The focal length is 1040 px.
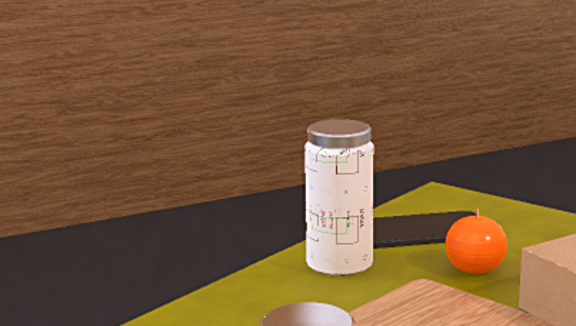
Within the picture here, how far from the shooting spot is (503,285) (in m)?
1.04

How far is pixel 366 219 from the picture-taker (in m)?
1.06

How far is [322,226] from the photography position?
1053 mm

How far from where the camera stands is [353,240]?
1.05 metres
